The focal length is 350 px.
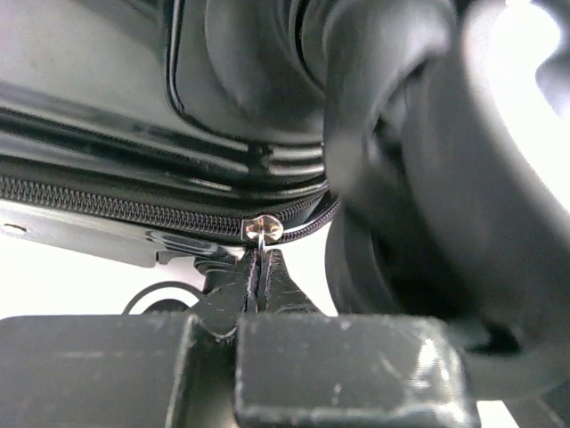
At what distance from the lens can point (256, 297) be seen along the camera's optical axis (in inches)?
3.79

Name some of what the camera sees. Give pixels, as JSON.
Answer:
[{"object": "black zipper chain", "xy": [116, 209]}]

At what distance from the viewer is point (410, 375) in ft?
0.102

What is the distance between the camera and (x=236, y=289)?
0.320 ft

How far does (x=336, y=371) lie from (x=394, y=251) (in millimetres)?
63

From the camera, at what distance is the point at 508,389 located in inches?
2.88

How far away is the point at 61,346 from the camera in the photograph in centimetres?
3.3

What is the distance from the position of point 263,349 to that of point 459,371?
0.018m

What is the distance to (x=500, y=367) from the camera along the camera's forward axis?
7.4 cm

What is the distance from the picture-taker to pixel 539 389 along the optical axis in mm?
70

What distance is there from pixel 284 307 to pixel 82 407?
58mm

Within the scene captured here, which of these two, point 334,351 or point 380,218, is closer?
point 334,351

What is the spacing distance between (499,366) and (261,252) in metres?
0.085

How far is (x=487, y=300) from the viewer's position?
0.075 metres

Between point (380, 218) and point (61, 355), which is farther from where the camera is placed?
point (380, 218)

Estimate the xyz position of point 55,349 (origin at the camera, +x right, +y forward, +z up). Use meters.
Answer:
(-0.021, 0.033, -0.013)

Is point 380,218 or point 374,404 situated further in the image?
point 380,218

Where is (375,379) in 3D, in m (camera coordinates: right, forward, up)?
(0.009, 0.031, -0.014)
